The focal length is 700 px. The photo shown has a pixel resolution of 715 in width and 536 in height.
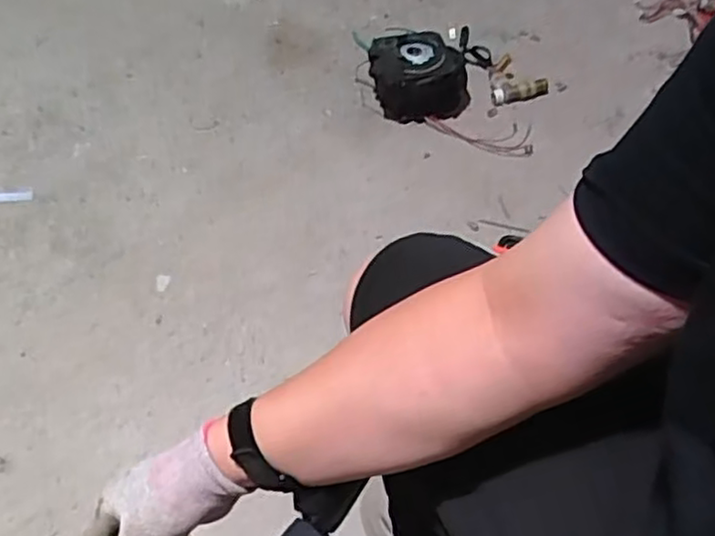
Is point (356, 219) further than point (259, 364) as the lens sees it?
Yes

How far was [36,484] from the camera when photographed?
3.137 feet

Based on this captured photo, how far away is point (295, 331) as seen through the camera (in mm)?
1083

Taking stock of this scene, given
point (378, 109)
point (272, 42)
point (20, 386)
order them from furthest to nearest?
point (272, 42), point (378, 109), point (20, 386)

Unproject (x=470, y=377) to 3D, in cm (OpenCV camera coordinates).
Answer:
(6.8, 6.7, 42.5)

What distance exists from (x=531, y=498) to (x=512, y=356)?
119 millimetres

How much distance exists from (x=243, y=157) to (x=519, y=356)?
98.2 centimetres

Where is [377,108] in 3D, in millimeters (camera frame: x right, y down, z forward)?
(39, -315, 1383)

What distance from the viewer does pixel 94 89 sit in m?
1.411

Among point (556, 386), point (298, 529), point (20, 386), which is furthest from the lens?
point (20, 386)

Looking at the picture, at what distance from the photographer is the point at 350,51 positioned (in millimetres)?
1502

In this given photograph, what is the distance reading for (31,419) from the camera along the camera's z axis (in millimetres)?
1015

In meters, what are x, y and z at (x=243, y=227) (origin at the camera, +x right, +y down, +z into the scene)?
(-0.197, -0.070, 1.216)

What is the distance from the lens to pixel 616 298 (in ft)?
1.222

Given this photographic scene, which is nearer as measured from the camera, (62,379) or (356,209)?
(62,379)

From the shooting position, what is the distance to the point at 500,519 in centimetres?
47.2

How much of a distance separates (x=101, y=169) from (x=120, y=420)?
0.529m

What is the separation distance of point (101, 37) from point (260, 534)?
3.938 feet

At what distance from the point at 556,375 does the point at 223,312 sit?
782 millimetres

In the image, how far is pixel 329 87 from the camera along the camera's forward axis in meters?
1.423

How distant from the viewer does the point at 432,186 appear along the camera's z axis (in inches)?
50.00

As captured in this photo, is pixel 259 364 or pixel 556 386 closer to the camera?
pixel 556 386

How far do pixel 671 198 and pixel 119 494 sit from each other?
16.98 inches
